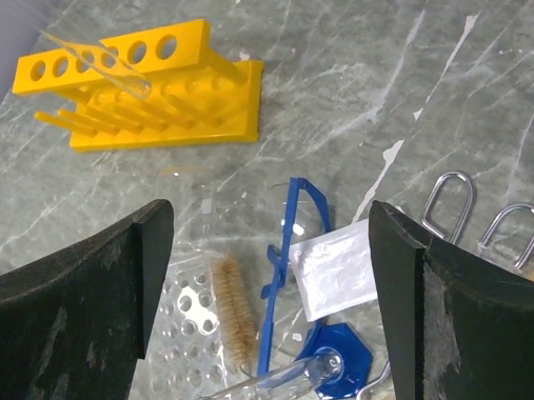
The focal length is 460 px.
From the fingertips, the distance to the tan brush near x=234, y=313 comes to 10 inches.
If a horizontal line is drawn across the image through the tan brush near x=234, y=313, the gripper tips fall above it.
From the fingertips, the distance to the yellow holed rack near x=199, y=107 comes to 12 inches.
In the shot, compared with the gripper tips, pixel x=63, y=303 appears lower.
